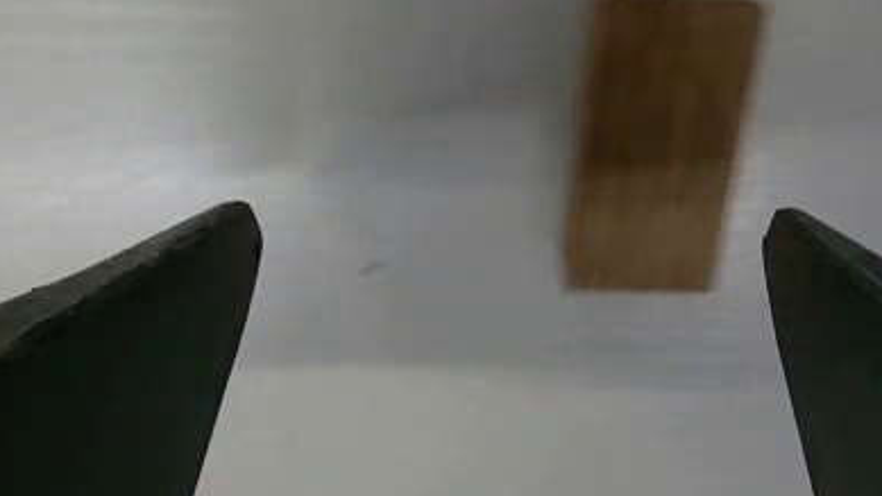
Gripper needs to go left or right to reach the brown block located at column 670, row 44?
To grasp the brown block located at column 670, row 44, the jaws have to slide right.
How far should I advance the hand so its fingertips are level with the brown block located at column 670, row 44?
Looking down the gripper's axis, the fingertips are behind the brown block located at column 670, row 44 by 2.5cm.
